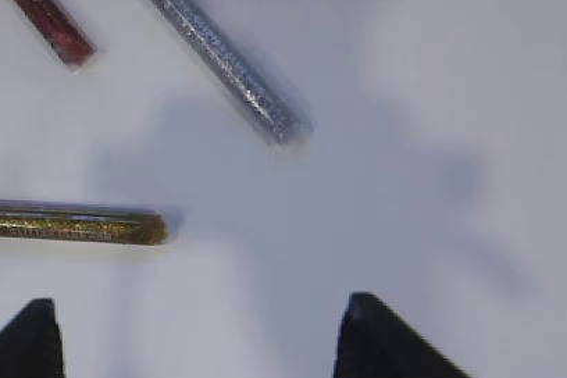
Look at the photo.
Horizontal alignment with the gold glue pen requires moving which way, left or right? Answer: Left.
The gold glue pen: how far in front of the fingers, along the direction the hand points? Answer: 6.5 inches.
